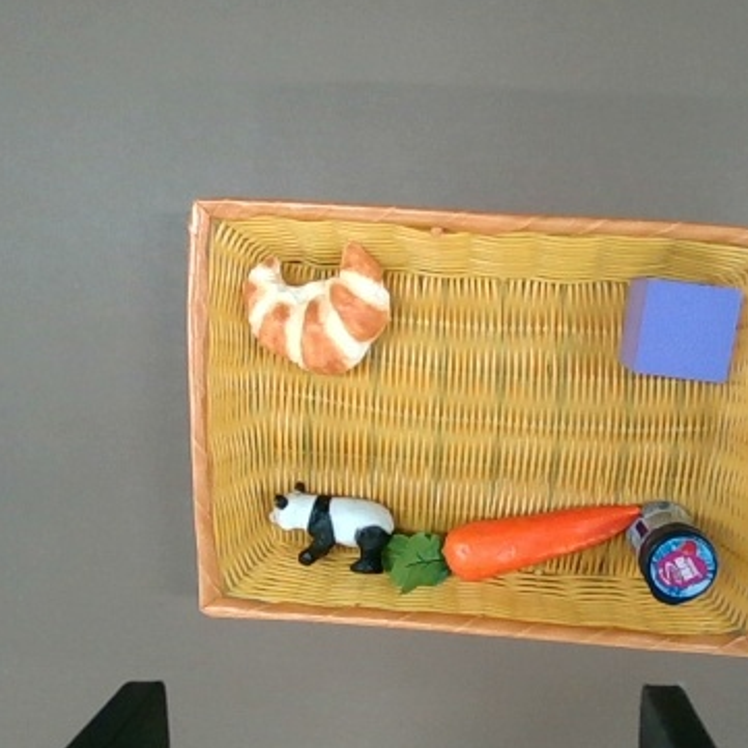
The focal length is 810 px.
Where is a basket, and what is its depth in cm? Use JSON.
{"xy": [492, 405], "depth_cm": 58.5}
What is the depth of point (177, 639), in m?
0.627
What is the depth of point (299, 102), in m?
0.569
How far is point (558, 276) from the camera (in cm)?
56.5
